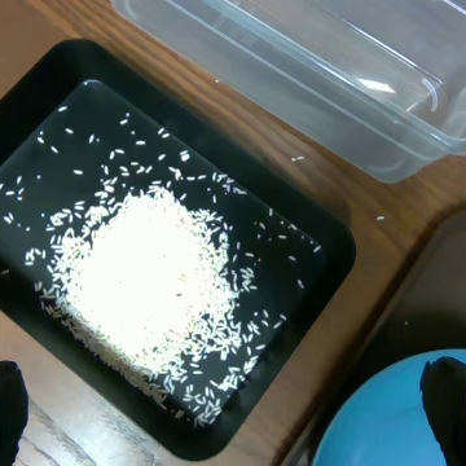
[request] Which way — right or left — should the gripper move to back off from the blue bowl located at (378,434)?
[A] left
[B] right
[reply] [A] left
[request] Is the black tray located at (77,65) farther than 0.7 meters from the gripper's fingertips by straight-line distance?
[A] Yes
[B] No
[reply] [B] No
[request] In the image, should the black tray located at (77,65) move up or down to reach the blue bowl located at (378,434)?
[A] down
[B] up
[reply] [A] down
